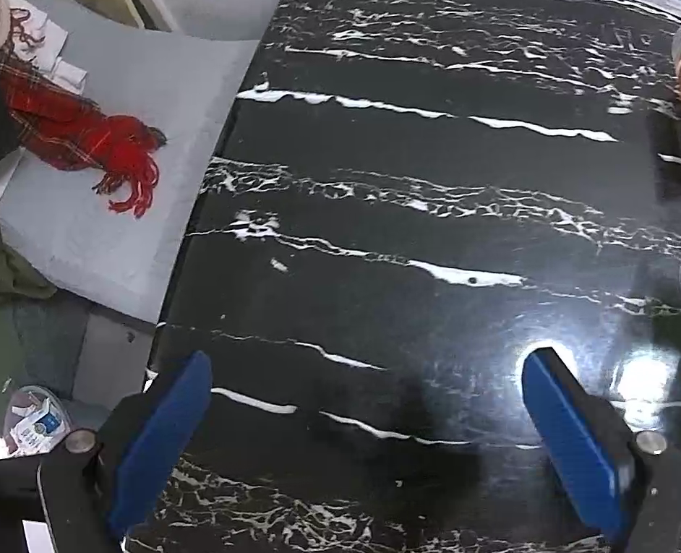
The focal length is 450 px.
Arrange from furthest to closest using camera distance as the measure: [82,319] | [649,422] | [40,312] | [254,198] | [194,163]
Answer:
[82,319], [40,312], [194,163], [254,198], [649,422]

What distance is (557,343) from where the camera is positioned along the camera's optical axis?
211 millimetres

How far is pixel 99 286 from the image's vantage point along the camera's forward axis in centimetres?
61.8

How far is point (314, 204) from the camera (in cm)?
25.4

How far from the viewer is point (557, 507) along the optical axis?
189mm

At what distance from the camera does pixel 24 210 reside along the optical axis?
58.1cm

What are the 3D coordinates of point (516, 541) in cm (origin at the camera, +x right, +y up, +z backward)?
(8.7, -14.1, -18.8)

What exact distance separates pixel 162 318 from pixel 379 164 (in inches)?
6.29

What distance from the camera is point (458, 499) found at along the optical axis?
200 mm

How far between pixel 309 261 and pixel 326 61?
143 mm

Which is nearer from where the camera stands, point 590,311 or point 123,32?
point 590,311

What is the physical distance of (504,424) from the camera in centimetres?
20.6

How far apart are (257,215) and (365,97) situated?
102 mm

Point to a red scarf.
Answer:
[81, 128]

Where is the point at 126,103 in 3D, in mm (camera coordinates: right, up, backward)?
(-382, 292, -676)

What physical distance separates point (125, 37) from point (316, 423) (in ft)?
2.60

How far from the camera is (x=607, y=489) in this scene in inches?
2.60

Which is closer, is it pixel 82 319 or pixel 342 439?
pixel 342 439
